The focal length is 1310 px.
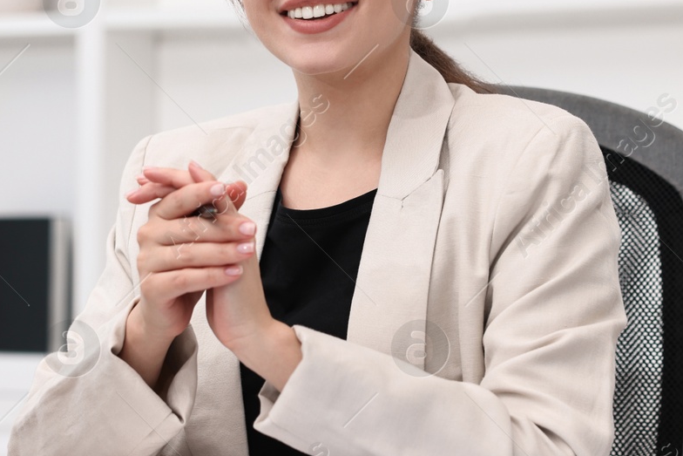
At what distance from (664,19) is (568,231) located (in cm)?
133

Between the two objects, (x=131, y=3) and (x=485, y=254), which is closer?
(x=485, y=254)

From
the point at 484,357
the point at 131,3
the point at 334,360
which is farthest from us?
the point at 131,3

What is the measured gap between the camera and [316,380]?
42.2 inches

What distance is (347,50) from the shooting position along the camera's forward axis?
143 cm

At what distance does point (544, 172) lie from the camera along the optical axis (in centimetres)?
130

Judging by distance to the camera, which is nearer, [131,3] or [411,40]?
[411,40]

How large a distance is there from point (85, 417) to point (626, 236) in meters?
0.57

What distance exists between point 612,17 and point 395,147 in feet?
3.91

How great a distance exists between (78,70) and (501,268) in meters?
1.58

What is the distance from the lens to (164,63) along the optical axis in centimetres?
277

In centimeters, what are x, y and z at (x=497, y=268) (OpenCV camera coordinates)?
(15, 4, 130)

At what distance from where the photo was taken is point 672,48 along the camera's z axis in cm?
248

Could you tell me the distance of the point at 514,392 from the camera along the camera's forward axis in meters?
1.16

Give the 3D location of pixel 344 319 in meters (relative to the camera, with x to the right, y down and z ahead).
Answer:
(0.00, 0.10, 1.39)

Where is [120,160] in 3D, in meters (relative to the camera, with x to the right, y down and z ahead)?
(-0.45, -0.14, 2.67)

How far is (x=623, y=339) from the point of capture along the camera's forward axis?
4.37 ft

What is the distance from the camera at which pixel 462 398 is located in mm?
1096

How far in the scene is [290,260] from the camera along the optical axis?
145cm

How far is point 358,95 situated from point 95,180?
1203 mm

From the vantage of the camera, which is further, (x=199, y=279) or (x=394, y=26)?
(x=394, y=26)

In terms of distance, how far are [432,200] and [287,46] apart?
25 centimetres

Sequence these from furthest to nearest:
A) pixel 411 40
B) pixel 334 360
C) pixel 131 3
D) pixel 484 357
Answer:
1. pixel 131 3
2. pixel 411 40
3. pixel 484 357
4. pixel 334 360
